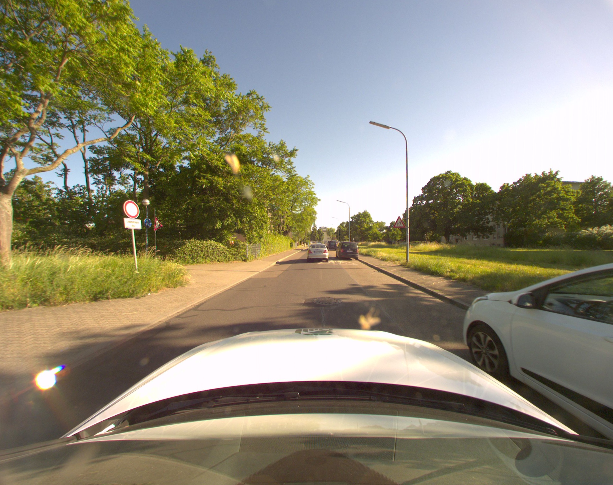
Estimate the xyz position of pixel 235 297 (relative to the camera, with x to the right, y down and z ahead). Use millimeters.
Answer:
(-2202, 1626, 6697)

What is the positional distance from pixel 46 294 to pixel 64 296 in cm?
44

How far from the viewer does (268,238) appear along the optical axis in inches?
982

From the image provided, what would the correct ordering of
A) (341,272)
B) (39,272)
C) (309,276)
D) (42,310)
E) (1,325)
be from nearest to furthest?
(1,325) → (42,310) → (39,272) → (309,276) → (341,272)

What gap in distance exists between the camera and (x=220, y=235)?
58.2 ft

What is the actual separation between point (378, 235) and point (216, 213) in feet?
221

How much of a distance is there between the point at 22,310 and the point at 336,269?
11.4 metres

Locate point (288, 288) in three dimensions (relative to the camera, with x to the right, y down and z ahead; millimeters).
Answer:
(-755, 1585, 7792)

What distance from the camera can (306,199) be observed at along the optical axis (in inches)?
1552

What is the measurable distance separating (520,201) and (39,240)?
192 feet

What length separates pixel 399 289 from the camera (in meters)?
7.62

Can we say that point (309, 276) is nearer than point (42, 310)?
No

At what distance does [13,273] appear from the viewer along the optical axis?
6191mm

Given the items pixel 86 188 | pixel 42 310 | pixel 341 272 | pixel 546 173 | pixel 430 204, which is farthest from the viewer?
pixel 430 204

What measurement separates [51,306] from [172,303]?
8.75 ft

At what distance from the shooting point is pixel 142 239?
14.5 m

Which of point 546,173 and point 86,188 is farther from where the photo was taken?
point 546,173

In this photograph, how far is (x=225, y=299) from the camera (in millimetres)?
6605

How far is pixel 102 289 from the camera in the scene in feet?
21.1

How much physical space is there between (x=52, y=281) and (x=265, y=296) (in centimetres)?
597

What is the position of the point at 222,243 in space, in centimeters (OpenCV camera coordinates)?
(-675, 16, 1747)

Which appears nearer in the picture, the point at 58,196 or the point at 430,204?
the point at 58,196

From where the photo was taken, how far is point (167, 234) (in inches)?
613
